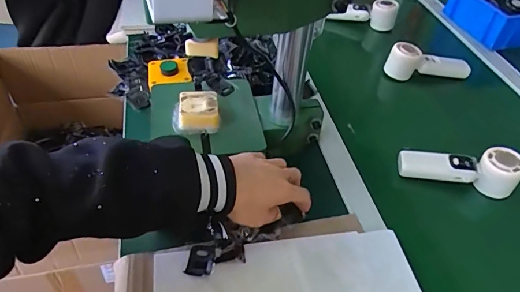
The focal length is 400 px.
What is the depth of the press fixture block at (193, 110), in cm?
55.7
